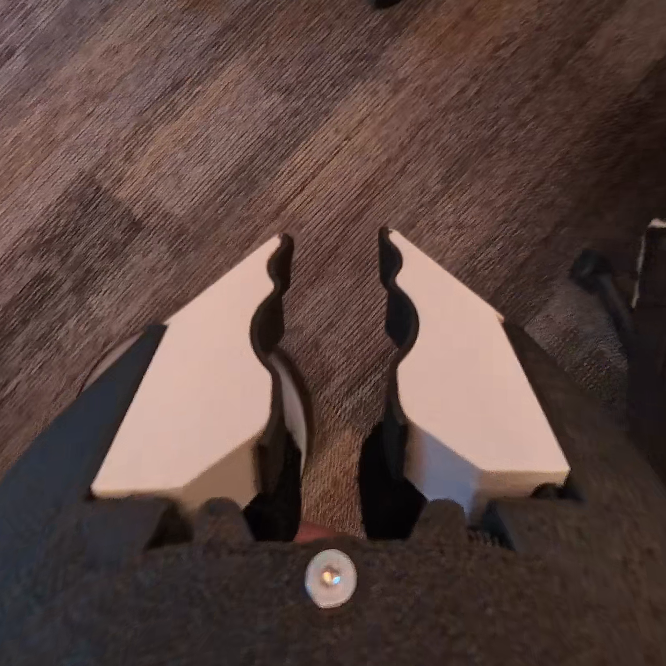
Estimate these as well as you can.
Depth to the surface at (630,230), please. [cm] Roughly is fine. 70
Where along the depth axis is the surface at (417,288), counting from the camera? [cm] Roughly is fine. 10
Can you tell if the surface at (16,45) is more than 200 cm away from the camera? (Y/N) N
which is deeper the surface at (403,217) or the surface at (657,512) surface at (403,217)
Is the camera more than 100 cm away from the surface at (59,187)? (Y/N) N
